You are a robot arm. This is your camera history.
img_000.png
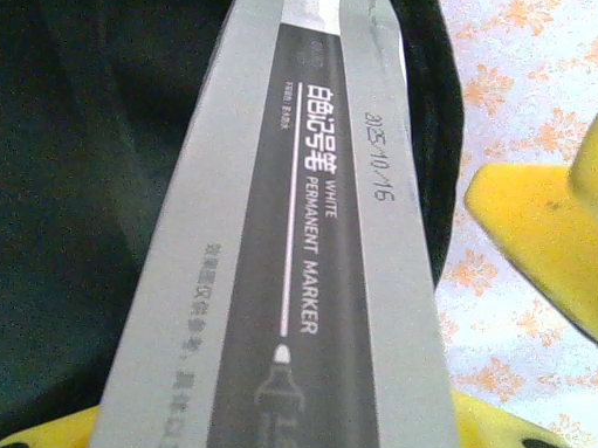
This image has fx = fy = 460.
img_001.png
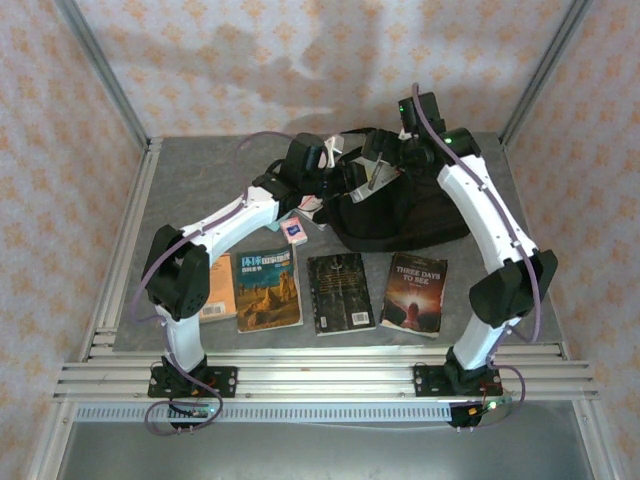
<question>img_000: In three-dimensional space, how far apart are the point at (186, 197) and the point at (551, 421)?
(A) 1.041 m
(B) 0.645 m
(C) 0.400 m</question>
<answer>B</answer>
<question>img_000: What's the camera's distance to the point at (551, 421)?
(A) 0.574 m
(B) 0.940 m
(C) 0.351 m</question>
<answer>A</answer>
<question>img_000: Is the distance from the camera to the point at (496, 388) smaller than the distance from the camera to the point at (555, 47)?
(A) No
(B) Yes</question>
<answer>A</answer>
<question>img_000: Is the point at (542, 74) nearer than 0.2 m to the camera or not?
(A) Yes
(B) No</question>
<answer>B</answer>
